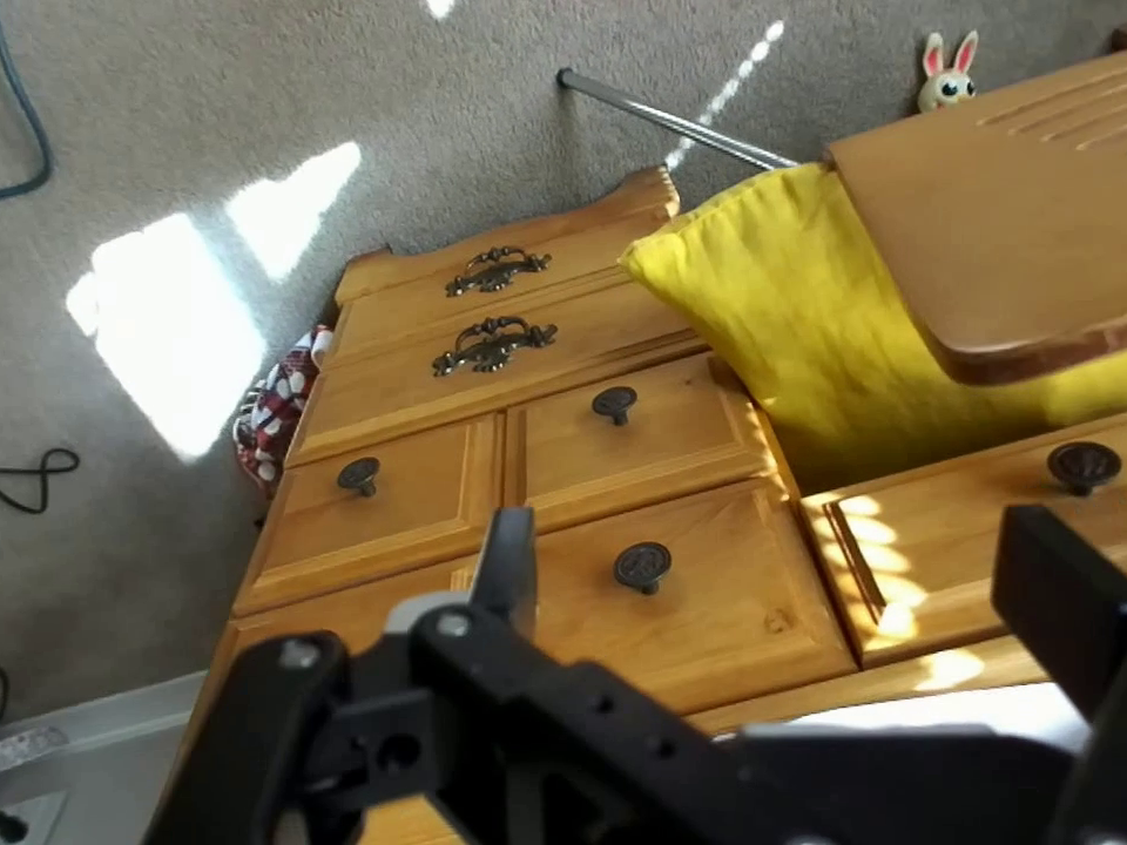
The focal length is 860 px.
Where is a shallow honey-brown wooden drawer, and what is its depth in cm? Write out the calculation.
Pixel: (351, 532)
Opposite edges: (258, 543), (499, 477)
Apparent size = √((499 - 258)² + (543 - 477)²) = 250 px
Real size ≈ 17.6 cm
Distance = focal length × real size / apparent size = 860 × 17.6 / 250 = 60.5 cm
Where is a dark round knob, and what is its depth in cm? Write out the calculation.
Pixel: (1081, 461)
Opposite edges: (1065, 444), (1105, 484)
Apparent size = √((1105 - 1065)² + (484 - 444)²) = 57 px
Real size ≈ 2.9 cm
Distance = focal length × real size / apparent size = 860 × 2.9 / 57 = 43.8 cm
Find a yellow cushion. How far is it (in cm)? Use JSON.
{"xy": [763, 262], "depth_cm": 53.3}
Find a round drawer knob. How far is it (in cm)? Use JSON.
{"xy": [643, 565], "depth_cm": 45.2}
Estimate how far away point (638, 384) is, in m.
0.619
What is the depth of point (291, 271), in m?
1.006
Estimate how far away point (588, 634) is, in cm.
44.2
